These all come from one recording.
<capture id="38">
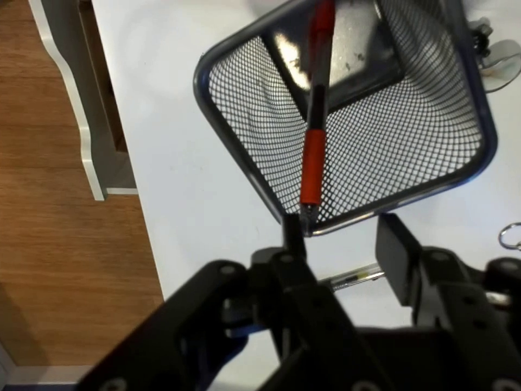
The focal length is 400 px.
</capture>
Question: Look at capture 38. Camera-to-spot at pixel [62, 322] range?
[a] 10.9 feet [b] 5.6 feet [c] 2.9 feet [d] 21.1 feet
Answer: b

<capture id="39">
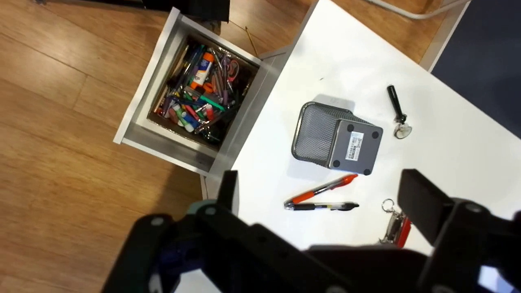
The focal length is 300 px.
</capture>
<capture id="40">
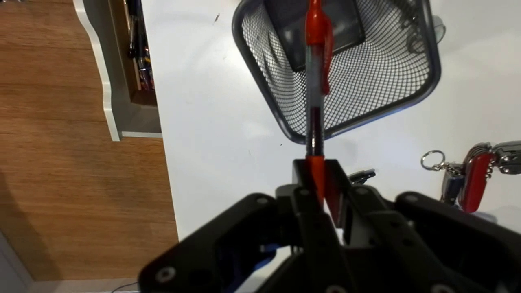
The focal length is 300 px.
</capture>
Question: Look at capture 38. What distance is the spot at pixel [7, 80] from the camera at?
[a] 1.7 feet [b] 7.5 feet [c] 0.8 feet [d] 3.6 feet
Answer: d

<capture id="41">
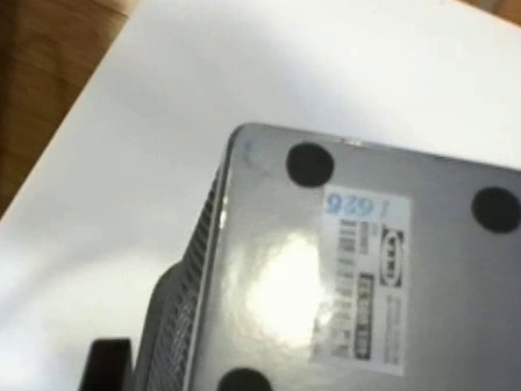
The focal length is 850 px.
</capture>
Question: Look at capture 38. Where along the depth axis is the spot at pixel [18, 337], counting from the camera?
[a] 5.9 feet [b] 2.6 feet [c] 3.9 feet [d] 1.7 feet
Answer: a

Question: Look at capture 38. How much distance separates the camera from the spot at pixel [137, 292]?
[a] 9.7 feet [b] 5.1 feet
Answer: b

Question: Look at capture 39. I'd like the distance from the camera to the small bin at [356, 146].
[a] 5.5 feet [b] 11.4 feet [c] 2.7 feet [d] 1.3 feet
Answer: d

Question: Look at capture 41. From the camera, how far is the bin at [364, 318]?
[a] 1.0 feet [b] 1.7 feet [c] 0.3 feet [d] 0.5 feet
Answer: d

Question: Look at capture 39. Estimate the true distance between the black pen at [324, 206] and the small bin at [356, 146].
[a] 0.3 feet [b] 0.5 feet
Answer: b

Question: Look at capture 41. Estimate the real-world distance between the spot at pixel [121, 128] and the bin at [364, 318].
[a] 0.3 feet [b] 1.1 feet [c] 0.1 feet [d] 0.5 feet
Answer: d

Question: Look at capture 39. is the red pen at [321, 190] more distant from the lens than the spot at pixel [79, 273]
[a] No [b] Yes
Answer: a

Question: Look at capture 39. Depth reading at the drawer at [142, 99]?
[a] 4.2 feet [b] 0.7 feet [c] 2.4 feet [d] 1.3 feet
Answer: c

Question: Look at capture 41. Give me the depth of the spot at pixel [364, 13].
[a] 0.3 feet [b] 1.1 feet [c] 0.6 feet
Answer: b

